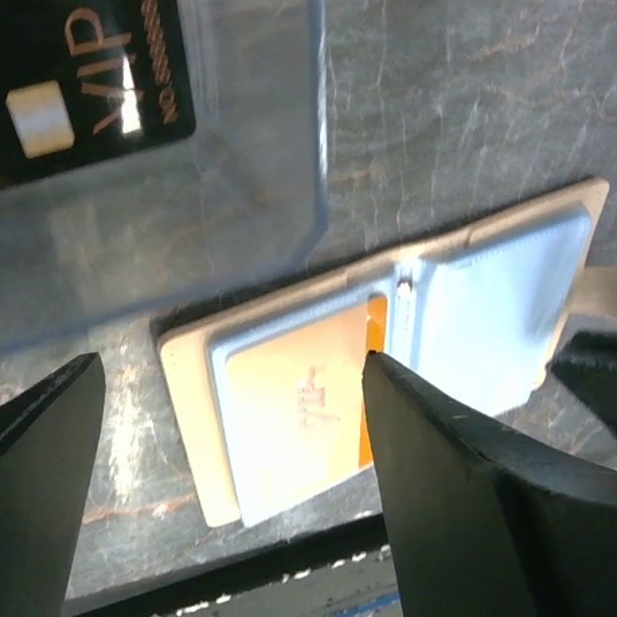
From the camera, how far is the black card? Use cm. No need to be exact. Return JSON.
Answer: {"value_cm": 11}
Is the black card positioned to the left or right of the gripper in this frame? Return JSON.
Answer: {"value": "left"}
